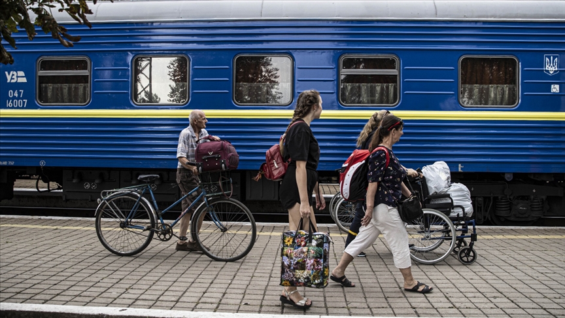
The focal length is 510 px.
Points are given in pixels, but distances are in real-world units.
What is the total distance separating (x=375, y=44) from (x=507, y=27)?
2023mm

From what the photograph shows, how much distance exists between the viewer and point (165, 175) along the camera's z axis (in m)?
8.51

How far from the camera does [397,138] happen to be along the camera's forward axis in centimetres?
464

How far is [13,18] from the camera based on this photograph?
411cm

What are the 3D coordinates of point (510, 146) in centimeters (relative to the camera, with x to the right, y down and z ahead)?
(349, -20, 782)

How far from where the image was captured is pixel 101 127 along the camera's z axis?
27.2 ft

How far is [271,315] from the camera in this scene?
3887mm

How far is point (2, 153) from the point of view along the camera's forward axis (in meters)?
8.57

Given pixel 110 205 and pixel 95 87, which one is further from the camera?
pixel 95 87

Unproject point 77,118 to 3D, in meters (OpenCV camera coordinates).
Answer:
(-3.36, -0.66, 8.36)

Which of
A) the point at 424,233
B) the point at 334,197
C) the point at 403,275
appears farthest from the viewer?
the point at 334,197

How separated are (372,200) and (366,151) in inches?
25.5

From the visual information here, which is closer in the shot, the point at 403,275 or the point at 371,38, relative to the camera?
the point at 403,275

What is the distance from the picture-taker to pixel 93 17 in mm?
8328

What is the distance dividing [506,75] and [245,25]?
4113mm

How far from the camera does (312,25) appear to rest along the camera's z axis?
26.0ft

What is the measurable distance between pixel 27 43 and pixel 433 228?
7.04 metres

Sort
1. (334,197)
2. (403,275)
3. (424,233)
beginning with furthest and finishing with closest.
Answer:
(334,197) → (424,233) → (403,275)

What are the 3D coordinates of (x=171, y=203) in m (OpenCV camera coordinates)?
(-2.03, 0.81, 9.28)

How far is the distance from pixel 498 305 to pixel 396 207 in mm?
1152

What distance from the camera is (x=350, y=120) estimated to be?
7.89m

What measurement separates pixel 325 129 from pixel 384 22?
6.16 ft

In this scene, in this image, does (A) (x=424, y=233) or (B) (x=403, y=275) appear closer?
(B) (x=403, y=275)
